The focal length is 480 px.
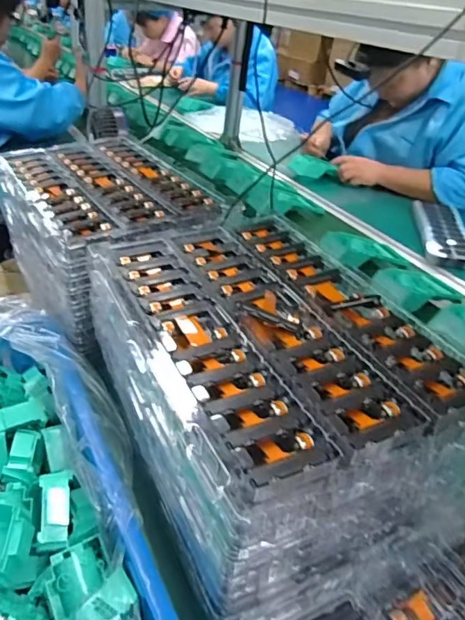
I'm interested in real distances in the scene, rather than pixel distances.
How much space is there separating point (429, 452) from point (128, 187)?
557 mm

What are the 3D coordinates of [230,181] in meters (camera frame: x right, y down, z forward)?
(-0.011, -0.352, 1.284)

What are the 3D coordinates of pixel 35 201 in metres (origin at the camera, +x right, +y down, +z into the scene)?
(-0.295, -0.163, 0.669)

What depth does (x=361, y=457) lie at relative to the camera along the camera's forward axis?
0.36 metres

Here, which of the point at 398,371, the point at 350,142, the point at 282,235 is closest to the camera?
the point at 398,371

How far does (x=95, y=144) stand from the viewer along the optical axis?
2.876 feet

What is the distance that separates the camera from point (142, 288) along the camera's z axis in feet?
1.67

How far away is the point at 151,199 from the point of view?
2.307ft

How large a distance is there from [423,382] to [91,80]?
46.95 inches

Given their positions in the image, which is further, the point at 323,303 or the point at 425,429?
the point at 323,303

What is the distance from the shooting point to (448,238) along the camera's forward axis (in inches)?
44.99

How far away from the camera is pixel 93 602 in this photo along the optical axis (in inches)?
16.86

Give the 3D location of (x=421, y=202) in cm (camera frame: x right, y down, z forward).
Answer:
(49.5, -29.5, 134.6)

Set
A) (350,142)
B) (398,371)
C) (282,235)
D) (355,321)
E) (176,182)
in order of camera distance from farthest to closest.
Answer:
(350,142) > (176,182) > (282,235) > (355,321) > (398,371)

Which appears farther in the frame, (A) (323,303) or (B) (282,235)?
(B) (282,235)

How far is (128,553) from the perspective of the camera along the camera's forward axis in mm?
440

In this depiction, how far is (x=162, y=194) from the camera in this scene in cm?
71.8

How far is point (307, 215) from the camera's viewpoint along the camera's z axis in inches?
49.83

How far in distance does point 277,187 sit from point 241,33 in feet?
1.71

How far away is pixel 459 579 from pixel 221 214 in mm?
477

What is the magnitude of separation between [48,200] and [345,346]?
1.583 ft

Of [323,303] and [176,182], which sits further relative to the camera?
[176,182]

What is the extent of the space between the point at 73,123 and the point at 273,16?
3.834ft
